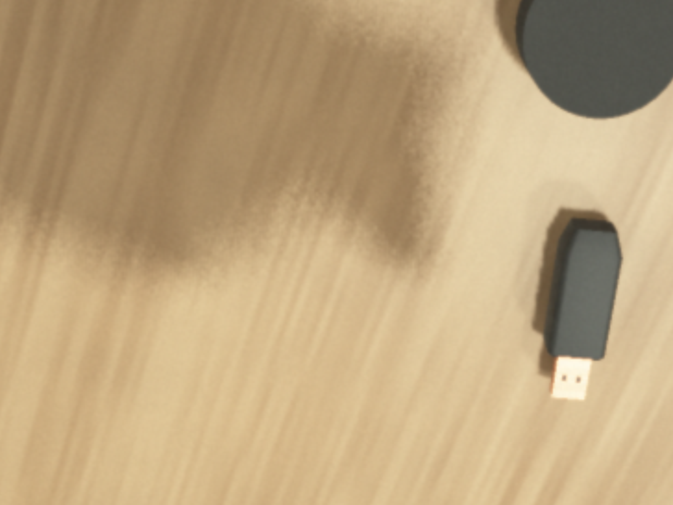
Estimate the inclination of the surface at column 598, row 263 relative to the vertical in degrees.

87

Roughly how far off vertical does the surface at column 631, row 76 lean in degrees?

90

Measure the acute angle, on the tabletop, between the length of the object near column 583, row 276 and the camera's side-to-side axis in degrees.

86

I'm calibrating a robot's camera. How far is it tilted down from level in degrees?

68

